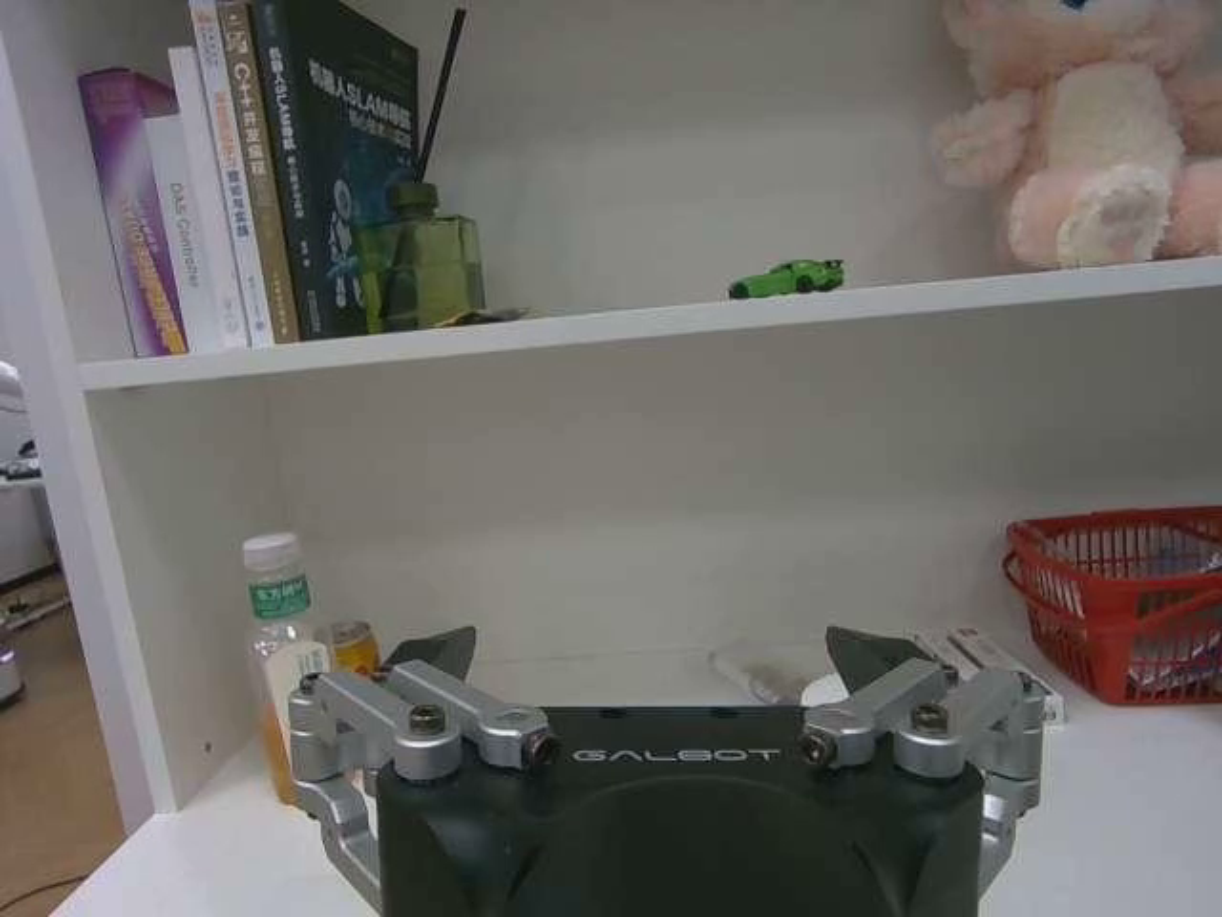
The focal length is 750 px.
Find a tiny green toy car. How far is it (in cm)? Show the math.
Position in the image: (787, 277)
Opposite edges: (734, 283), (843, 273)
Size in the image = √((843 − 734)² + (283 − 273)²) = 109 px
Real size ≈ 7.5 cm
Depth = focal length × real size ÷ size in the image = 750 × 7.5 ÷ 109 = 51.6 cm
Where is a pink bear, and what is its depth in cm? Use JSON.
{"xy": [1089, 128], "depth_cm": 54.4}
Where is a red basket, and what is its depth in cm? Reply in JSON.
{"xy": [1121, 587], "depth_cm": 56.7}
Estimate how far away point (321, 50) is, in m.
0.554
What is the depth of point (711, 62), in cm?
67.3
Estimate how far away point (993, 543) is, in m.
0.745
